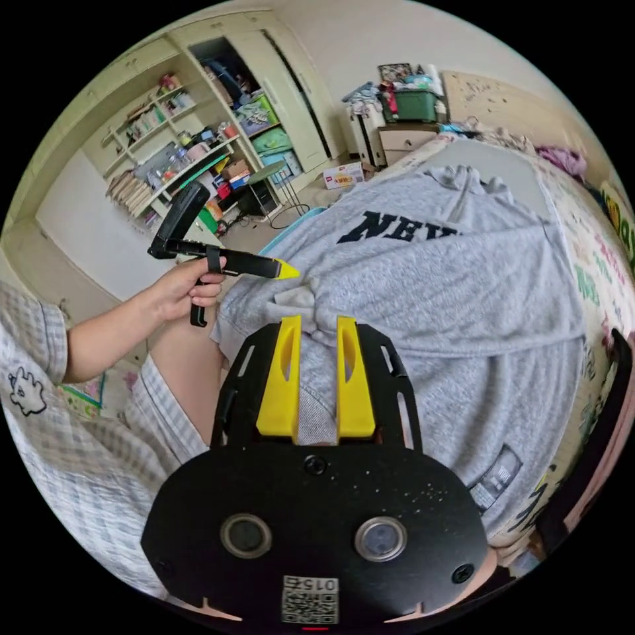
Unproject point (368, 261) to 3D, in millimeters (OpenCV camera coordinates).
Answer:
(74, -91, 266)

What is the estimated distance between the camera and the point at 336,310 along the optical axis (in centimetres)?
23.2

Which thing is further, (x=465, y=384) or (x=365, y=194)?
(x=365, y=194)

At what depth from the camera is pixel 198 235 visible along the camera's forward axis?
148.2 cm

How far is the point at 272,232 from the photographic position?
156.4 cm

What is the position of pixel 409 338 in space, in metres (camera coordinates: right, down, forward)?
(0.102, 0.018, 0.197)

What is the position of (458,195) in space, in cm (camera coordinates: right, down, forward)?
(31.8, -28.9, 29.3)

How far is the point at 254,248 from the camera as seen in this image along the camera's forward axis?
1539mm

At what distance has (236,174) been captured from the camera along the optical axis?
4.595 feet

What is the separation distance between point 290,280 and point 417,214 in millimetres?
275

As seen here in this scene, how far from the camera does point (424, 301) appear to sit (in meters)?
0.21

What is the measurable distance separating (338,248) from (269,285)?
13.4 cm

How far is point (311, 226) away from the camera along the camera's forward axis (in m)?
0.39

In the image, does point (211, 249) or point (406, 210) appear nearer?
point (211, 249)

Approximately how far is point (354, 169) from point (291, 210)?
73.3 centimetres

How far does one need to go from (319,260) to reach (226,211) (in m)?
2.15

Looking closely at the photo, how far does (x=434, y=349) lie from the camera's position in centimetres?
18.3

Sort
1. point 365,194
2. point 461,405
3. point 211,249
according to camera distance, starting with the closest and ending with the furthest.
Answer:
point 461,405 → point 211,249 → point 365,194

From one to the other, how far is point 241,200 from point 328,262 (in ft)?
6.88

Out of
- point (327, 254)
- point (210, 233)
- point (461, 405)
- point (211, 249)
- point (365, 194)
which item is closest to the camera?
point (461, 405)

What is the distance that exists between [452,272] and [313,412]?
257mm

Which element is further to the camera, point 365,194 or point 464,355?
point 365,194

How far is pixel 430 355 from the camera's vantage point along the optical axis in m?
0.18
